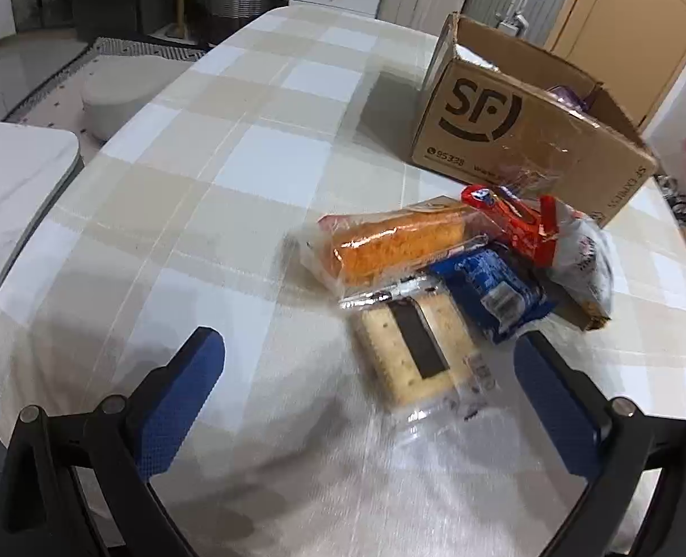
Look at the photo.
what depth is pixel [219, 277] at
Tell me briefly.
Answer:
The photo places pixel [219, 277] at a depth of 23 cm.
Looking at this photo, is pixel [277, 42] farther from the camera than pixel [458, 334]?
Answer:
Yes
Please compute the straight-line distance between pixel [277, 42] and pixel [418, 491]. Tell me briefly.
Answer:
As the crow flies, pixel [277, 42] to pixel [418, 491] is 56 cm.
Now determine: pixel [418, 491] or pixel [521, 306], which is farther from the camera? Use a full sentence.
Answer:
Checking pixel [418, 491] against pixel [521, 306], the farther from the camera turns out to be pixel [521, 306].
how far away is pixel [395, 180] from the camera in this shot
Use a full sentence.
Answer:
In this image, the depth of pixel [395, 180] is roughly 31 cm.
